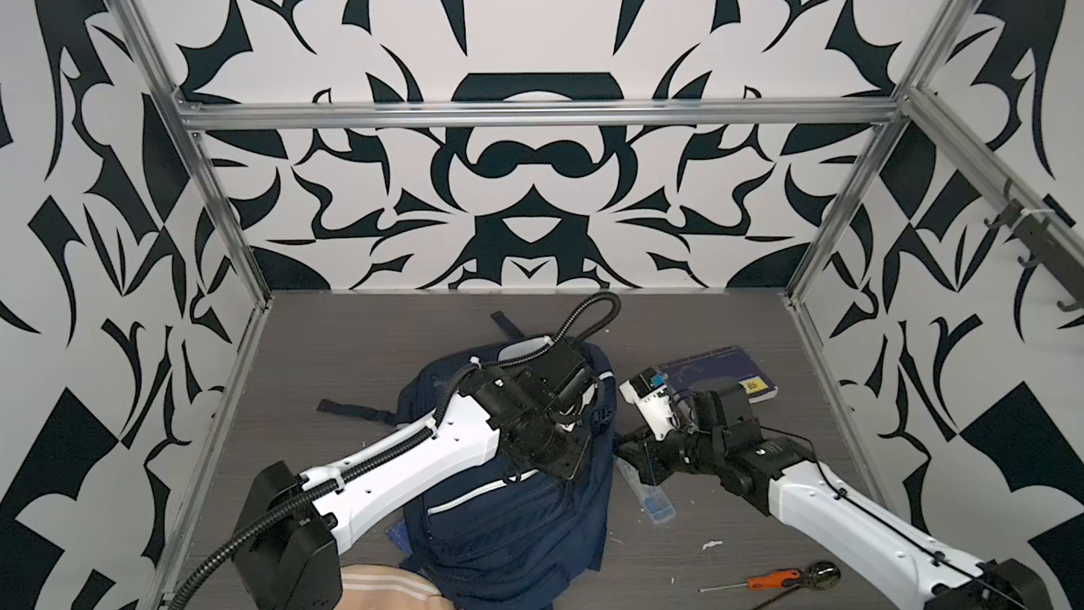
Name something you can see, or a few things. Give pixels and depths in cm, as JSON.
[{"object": "orange handled screwdriver", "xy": [761, 582], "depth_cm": 83.9}]
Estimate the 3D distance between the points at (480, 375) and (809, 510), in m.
0.354
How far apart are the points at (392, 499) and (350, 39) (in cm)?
73.5
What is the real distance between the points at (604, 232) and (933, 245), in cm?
55.5
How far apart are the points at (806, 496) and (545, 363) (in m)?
0.296
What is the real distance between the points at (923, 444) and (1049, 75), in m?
0.538
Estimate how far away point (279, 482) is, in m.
0.459
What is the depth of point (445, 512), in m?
0.838
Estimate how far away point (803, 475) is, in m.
0.585
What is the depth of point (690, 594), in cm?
84.5
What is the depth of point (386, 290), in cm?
127.6
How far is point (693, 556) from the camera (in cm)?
87.7
